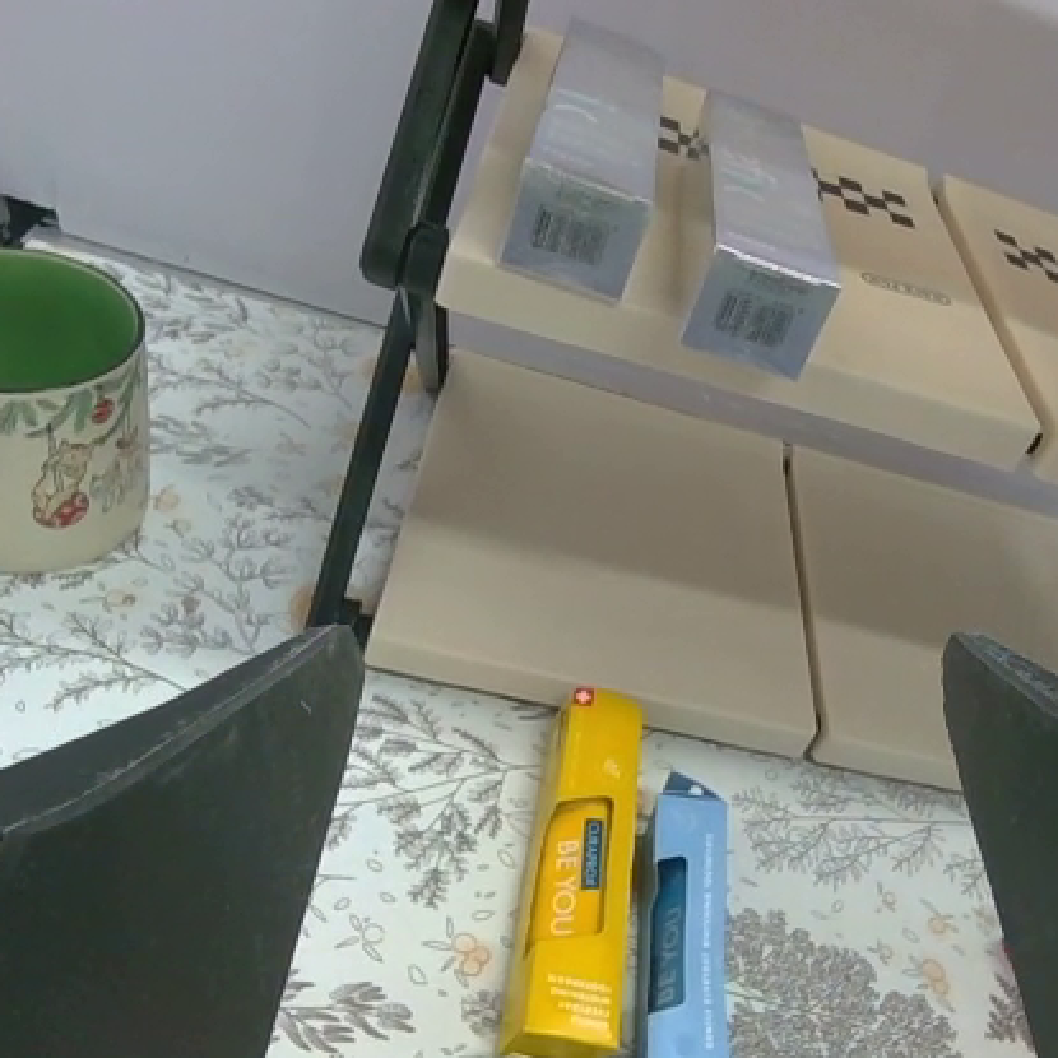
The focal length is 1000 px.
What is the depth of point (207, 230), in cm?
65.0
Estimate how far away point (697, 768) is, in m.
0.506
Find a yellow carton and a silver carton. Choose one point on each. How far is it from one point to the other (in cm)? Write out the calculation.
Yellow carton: pixel (562, 1008), depth ≈ 36.8 cm
Silver carton: pixel (585, 200), depth ≈ 31.4 cm
Difference across the image ≈ 28.0 cm
Depth difference = 36.8 - 31.4 = 5.4 cm
Total distance = √(difference across the image² + depth difference²) = √(28.0² + 5.4²) = 28.5 cm
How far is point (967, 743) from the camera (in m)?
0.141
